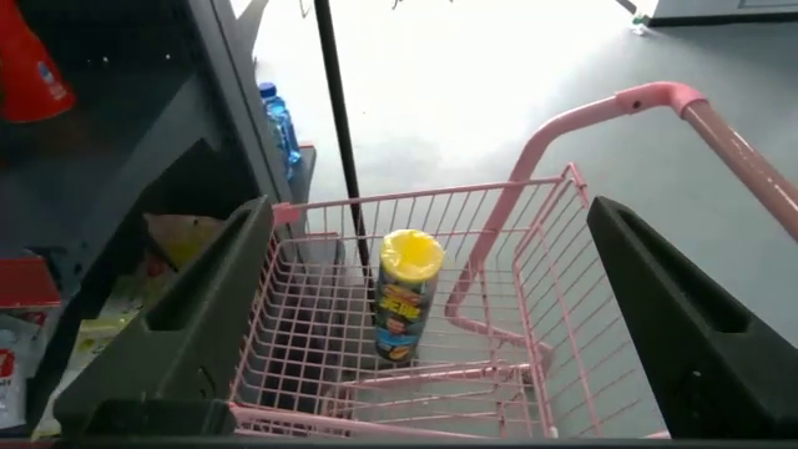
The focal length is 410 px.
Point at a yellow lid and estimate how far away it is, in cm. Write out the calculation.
Pixel: (412, 253)
Edges: (380, 255), (443, 255)
Apparent size = 443 - 380 = 63 px
Physical size ≈ 6.7 cm
Depth = focal length × physical size / apparent size = 410 × 6.7 / 63 = 43.6 cm
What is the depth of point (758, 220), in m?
1.533
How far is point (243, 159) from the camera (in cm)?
59.0
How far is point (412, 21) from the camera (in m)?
2.816
